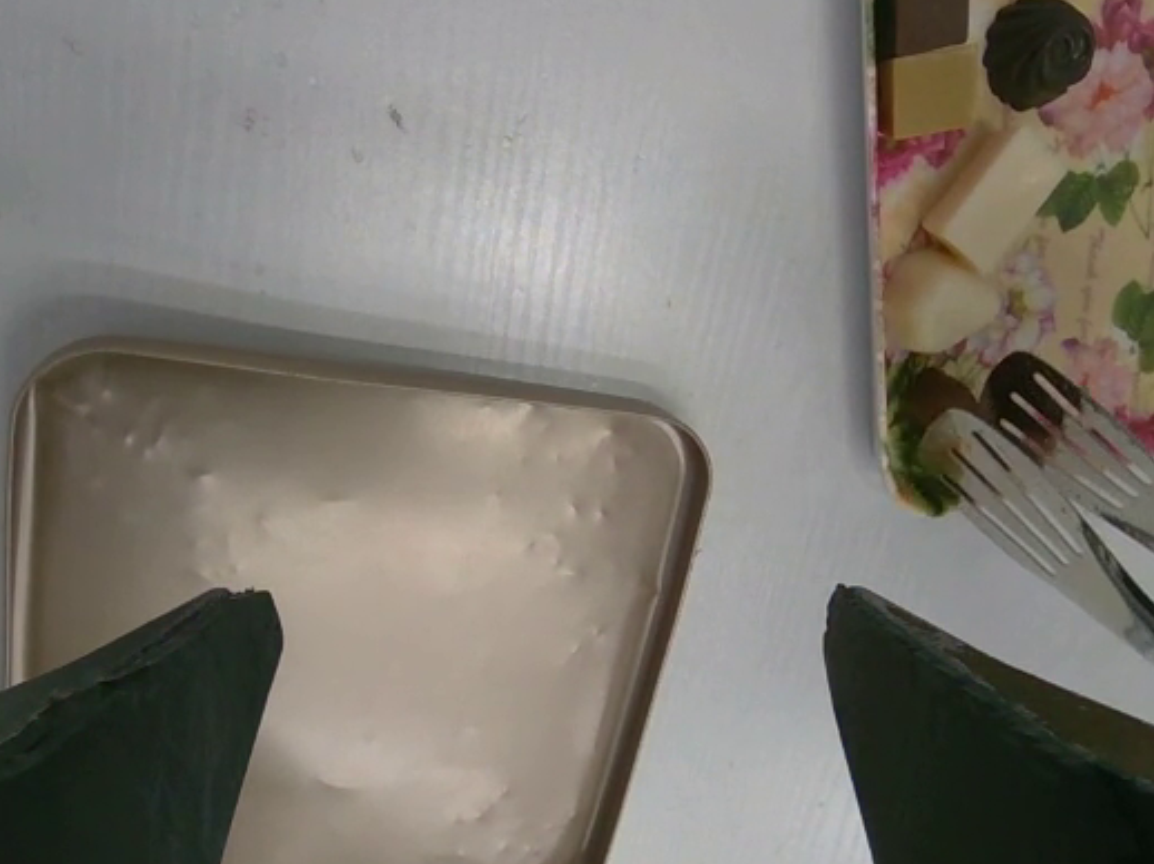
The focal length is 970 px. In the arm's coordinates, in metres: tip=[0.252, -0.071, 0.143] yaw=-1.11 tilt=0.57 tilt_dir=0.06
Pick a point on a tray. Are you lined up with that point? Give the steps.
Tray: pixel (457, 517)
Where the gripper would land: (438, 397)
Error right in the picture ≈ 0.005 m
Error up in the picture ≈ -0.036 m
Picture right, in the arm's axes = (cos(yaw), sin(yaw)) = (cos(-1.11), sin(-1.11)) = (0.445, -0.896)
Picture up, in the arm's axes = (-sin(yaw), cos(yaw)) = (0.896, 0.445)
Move = error right · picture right + error up · picture up = 0.005 · (0.445, -0.896) + (-0.036) · (0.896, 0.445) = (-0.030, -0.021) m
Target = tip + move = (0.252, -0.071) + (-0.030, -0.021) = (0.222, -0.092) m
Length of the move = √((-0.030)² + (-0.021)²) = 0.037 m
Lined up (within 0.02 m)? 0.037 ≥ 0.02, so no
